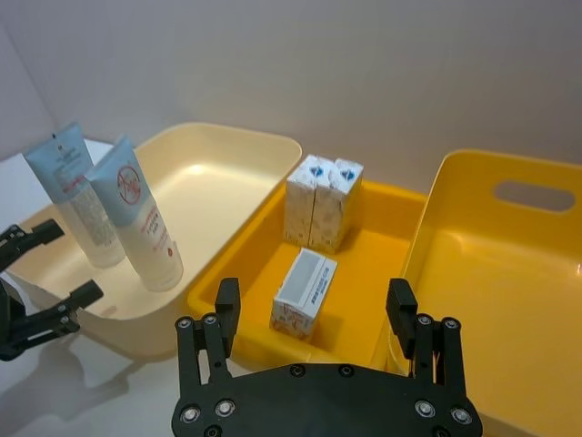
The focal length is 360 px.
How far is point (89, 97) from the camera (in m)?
0.680
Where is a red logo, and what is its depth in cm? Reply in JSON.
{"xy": [128, 179], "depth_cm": 34.7}
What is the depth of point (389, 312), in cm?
16.7
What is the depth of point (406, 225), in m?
0.443
